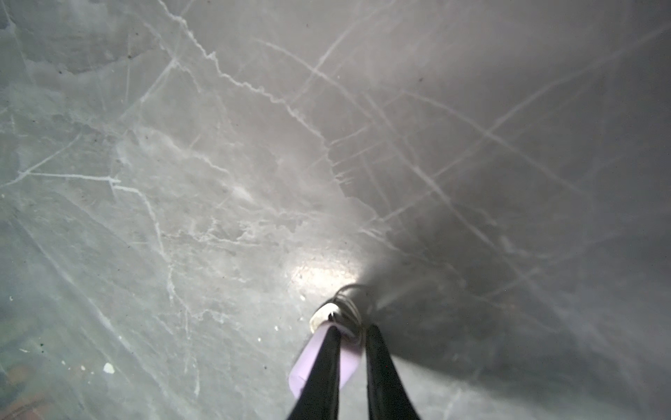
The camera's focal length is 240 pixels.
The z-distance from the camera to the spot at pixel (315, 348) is eleven centimetres.
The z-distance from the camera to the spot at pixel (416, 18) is seven centimetres.
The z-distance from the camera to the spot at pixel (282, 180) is nine centimetres.
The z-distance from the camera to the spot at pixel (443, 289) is eight centimetres.
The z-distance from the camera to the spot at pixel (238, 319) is twelve centimetres.
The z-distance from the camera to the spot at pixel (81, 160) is thirteen centimetres.
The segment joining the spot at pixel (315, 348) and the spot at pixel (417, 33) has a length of twelve centimetres.
